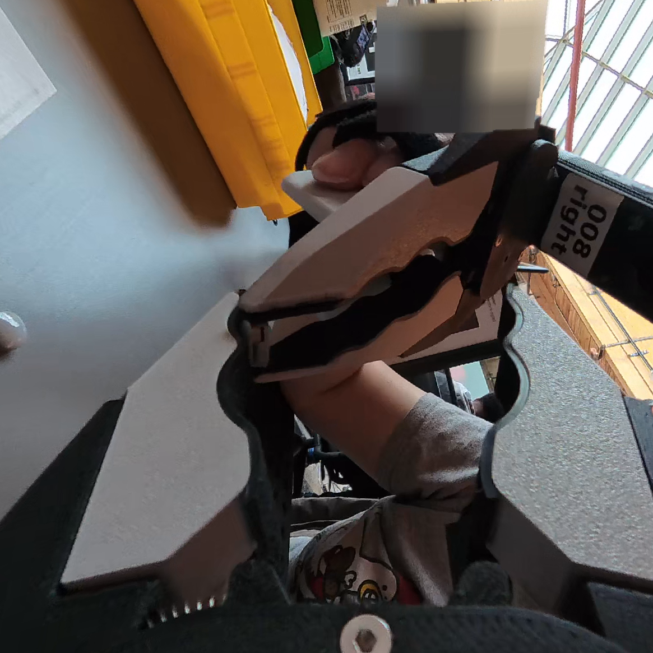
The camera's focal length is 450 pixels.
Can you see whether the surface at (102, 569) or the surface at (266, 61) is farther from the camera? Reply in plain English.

As for the surface at (102, 569) and the surface at (266, 61), the farther away is the surface at (266, 61).

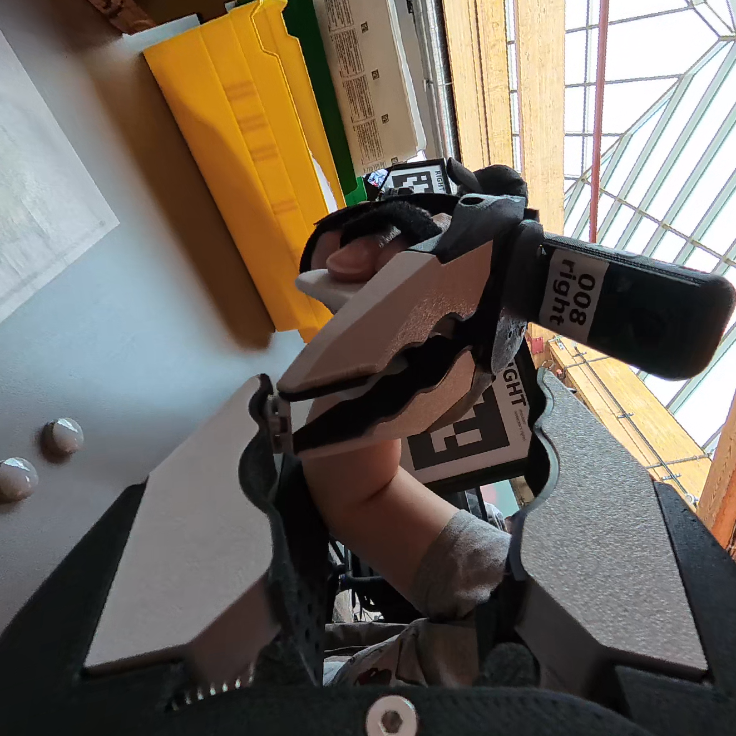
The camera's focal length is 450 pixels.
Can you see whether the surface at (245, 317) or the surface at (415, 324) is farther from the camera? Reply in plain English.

As for the surface at (245, 317) and the surface at (415, 324), the farther away is the surface at (245, 317).

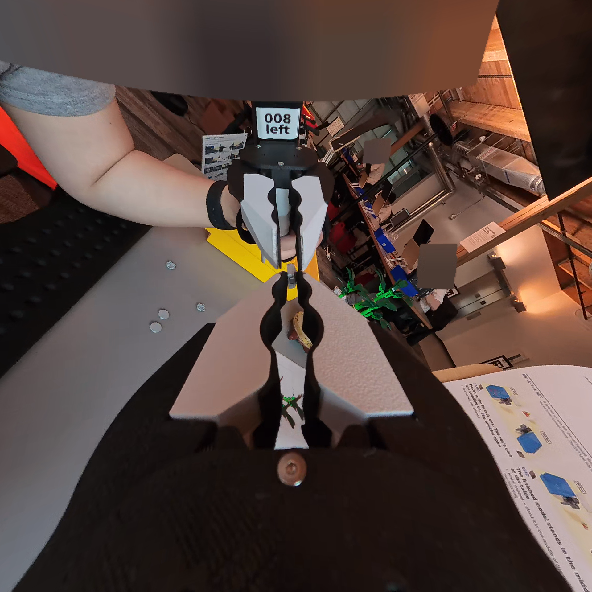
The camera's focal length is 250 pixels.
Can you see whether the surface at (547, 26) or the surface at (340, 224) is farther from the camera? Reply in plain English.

As for the surface at (547, 26) and the surface at (340, 224), the farther away is the surface at (340, 224).

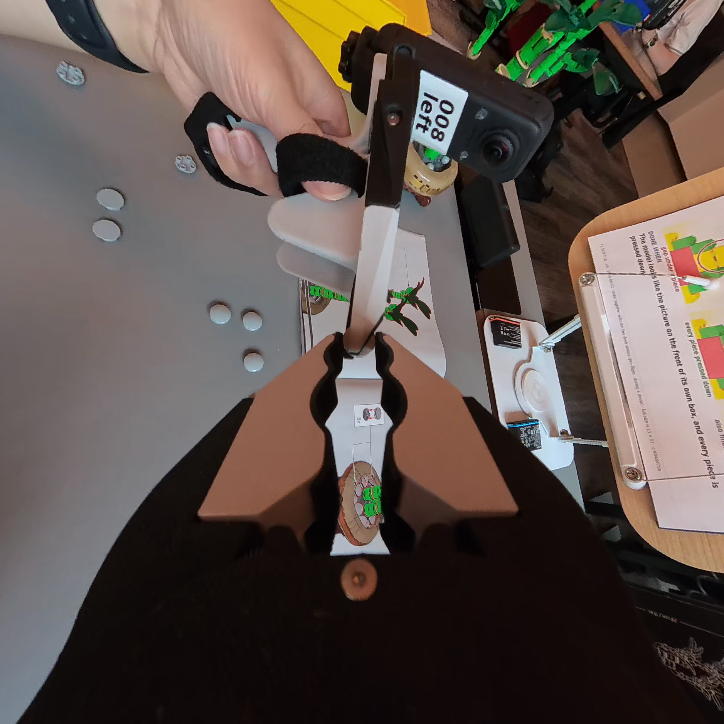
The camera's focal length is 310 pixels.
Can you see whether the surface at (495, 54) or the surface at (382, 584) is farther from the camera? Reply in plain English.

As for the surface at (495, 54) and the surface at (382, 584), the farther away is the surface at (495, 54).

